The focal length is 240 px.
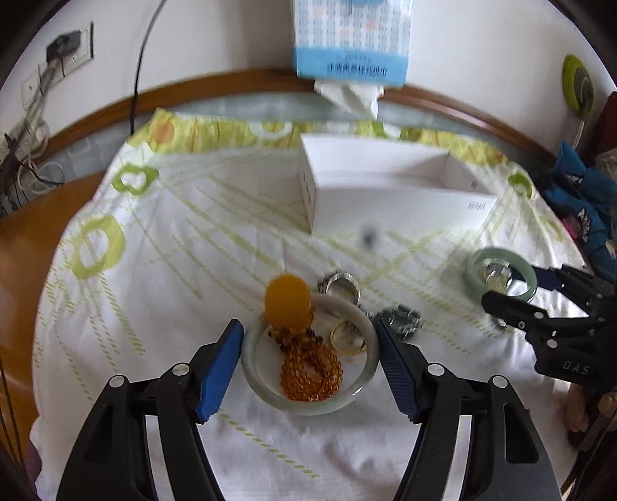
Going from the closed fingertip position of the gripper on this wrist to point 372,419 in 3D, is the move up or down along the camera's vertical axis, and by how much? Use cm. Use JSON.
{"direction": "down", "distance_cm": 4.7}

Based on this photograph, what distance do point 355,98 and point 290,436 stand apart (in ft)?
1.207

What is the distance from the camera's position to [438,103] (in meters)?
0.289

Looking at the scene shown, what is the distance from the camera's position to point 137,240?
0.164m

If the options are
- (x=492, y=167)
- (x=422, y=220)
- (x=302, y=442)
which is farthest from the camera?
(x=492, y=167)

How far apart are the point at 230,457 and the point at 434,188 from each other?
305 mm

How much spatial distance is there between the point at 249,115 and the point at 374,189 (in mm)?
270

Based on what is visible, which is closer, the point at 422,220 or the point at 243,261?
the point at 243,261

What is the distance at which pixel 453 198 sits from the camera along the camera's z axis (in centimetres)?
16.7

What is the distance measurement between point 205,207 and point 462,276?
228 mm

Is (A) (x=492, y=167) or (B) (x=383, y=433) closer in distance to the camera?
(B) (x=383, y=433)

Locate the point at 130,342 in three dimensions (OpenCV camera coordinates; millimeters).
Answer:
(-113, 51, 112)

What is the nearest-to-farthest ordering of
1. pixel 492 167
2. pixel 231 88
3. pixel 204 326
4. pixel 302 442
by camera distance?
pixel 302 442
pixel 204 326
pixel 231 88
pixel 492 167

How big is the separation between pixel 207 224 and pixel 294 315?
0.381 ft

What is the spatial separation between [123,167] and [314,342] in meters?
0.277

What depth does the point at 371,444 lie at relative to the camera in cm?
9.1

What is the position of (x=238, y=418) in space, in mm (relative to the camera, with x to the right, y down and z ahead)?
(-36, 79, 97)

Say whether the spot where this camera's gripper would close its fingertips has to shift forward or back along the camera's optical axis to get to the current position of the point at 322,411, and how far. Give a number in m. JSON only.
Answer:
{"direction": "back", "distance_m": 0.037}

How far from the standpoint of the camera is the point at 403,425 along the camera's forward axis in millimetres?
98

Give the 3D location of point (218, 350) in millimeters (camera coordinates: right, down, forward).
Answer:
(-36, 35, 84)

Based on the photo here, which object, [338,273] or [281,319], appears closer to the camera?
[281,319]

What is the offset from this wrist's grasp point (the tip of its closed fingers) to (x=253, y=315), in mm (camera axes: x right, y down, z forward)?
(-34, -2, 7)

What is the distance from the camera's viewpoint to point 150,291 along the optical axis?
0.138 metres

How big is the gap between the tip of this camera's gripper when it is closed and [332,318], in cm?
1.8

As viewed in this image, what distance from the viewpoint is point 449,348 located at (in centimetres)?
12.8

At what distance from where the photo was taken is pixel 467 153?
0.333 meters

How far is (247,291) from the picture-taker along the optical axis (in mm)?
148
